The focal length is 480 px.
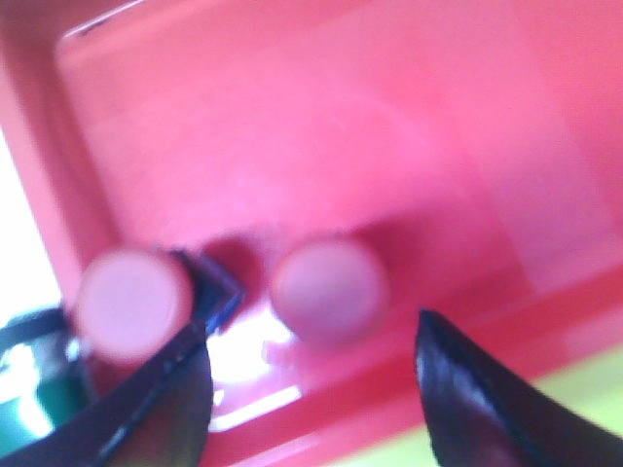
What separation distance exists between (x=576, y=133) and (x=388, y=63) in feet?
0.31

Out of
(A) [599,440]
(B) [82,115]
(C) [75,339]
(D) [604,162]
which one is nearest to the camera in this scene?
(A) [599,440]

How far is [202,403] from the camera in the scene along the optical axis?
10.3 cm

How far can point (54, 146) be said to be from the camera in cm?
22.8

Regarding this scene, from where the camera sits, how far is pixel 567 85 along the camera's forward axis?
23.0 centimetres

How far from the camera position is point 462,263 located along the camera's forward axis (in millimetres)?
223

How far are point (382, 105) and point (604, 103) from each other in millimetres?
103

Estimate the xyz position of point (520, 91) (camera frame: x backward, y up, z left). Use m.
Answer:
(-0.232, 0.063, -0.102)

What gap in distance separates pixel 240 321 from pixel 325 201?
0.07 m

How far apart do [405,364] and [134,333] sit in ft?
0.38

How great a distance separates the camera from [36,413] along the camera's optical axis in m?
0.16

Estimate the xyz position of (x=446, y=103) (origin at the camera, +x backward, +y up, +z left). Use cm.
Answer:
(-23.5, 5.8, -6.7)

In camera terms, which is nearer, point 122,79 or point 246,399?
point 246,399

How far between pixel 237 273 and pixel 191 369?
139 mm

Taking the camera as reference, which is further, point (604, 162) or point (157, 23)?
point (157, 23)

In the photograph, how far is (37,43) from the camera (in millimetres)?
244

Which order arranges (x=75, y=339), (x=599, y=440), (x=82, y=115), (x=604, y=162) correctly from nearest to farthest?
(x=599, y=440) < (x=75, y=339) < (x=604, y=162) < (x=82, y=115)

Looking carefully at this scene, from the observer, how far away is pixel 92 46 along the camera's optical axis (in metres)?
0.26

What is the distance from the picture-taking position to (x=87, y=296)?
6.25 inches

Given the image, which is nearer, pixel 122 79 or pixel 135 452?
pixel 135 452

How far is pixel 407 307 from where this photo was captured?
223 mm

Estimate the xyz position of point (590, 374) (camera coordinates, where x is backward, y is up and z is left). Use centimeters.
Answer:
(-20.9, -6.6, -12.2)

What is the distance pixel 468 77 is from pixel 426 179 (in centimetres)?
5.5
